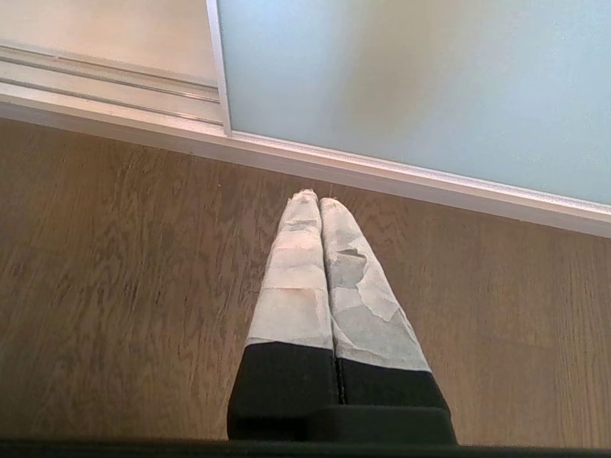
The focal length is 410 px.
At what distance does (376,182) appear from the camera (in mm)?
739

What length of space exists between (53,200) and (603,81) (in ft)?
2.59

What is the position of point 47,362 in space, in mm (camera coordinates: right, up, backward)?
(-399, -207, -604)

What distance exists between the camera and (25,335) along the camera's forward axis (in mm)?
611

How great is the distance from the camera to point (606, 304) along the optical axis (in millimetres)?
786

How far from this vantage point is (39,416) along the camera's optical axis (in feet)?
1.91

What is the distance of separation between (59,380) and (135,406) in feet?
0.40

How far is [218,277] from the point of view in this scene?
0.68 metres

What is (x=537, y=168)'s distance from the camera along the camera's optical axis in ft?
2.05

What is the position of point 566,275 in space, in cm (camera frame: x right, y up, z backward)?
(47.8, -8.5, -78.4)

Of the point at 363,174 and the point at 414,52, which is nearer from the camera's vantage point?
the point at 414,52

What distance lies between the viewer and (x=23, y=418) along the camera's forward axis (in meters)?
0.58

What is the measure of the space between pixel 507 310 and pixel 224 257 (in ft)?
1.67

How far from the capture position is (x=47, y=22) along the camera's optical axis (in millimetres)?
693

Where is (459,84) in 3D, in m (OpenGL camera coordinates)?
(0.175, 0.165, -0.482)

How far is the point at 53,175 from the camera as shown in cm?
69.3

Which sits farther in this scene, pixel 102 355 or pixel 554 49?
pixel 102 355

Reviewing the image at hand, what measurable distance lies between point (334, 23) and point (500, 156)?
0.33 metres

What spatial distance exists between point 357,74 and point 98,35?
49.8 centimetres

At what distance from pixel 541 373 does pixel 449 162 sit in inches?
16.12
